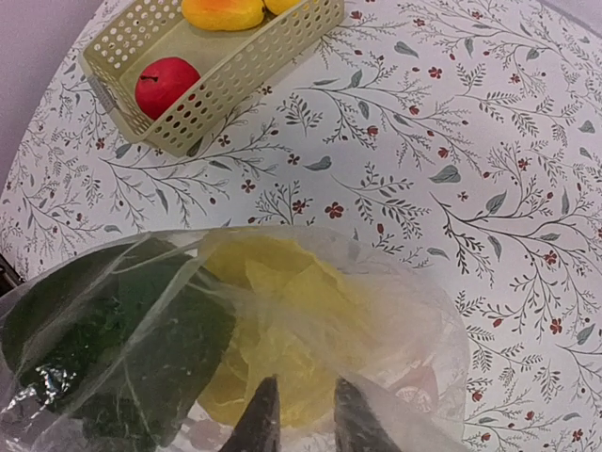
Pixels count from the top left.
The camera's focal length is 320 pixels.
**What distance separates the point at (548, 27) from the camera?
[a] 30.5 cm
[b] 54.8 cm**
[a]

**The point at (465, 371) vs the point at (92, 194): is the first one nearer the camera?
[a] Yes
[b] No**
[a]

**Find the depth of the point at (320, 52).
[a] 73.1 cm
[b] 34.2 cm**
[b]

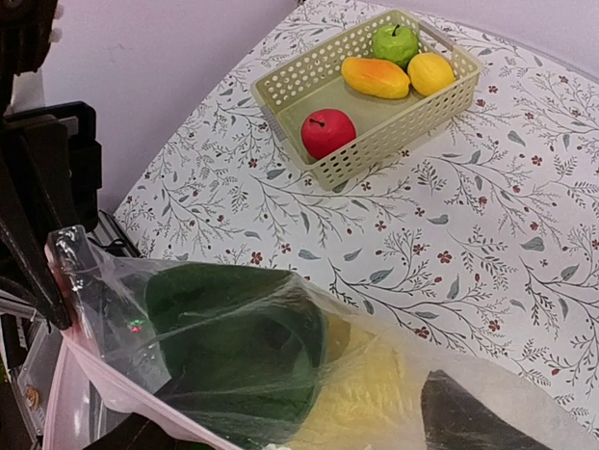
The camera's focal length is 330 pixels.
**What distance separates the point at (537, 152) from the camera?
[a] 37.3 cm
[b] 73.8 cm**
[a]

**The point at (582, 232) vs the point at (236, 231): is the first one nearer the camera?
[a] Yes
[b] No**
[a]

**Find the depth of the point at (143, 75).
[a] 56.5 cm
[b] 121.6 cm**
[a]

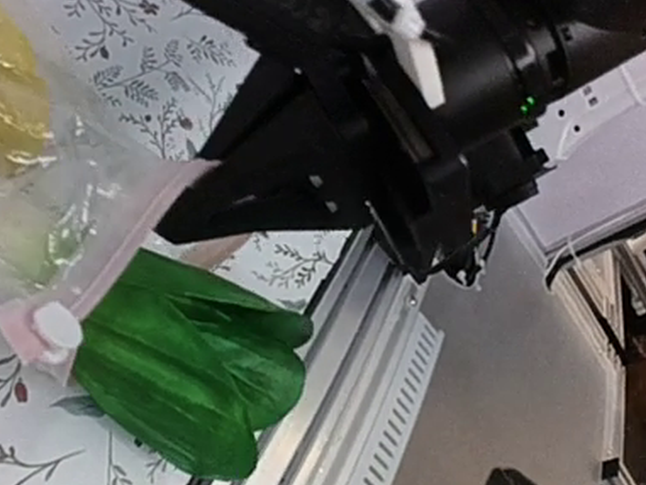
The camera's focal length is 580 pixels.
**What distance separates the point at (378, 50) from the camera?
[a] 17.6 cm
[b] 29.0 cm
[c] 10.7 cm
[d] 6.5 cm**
[a]

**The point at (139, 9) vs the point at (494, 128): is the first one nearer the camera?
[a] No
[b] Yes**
[a]

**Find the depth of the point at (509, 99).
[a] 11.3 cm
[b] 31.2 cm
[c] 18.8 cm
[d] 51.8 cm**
[c]

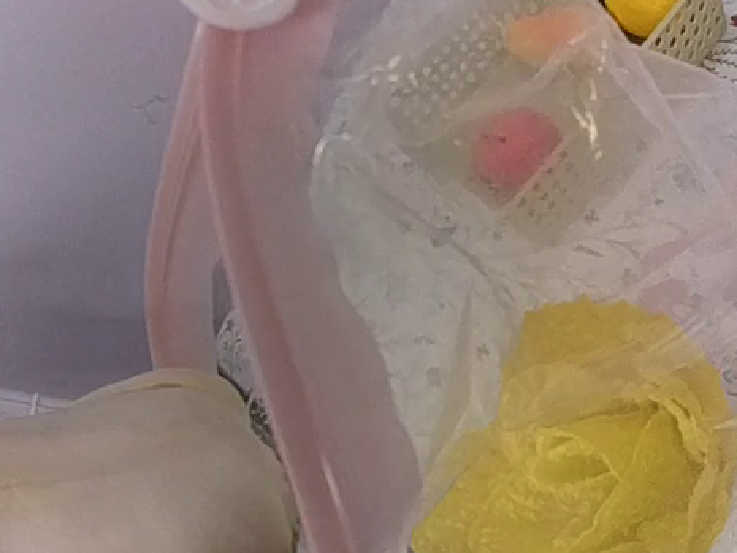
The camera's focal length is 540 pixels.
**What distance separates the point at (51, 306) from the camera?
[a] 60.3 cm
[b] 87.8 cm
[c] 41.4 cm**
[a]

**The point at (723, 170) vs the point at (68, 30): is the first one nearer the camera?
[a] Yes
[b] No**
[a]

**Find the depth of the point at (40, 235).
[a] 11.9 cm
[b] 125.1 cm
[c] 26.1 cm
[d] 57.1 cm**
[d]

